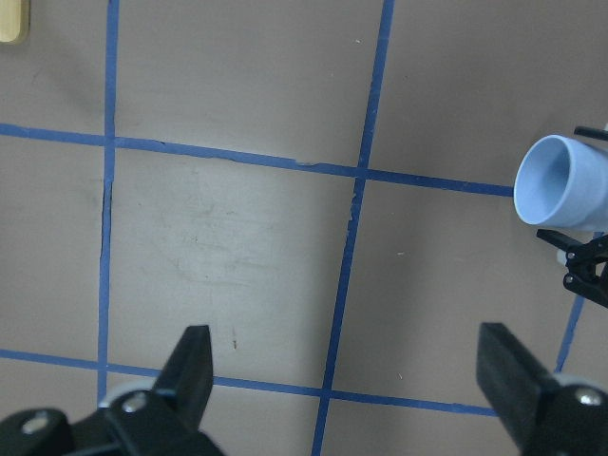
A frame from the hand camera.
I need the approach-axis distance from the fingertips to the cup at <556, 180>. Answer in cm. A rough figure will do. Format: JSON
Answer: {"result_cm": 25}
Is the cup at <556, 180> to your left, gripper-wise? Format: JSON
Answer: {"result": false}
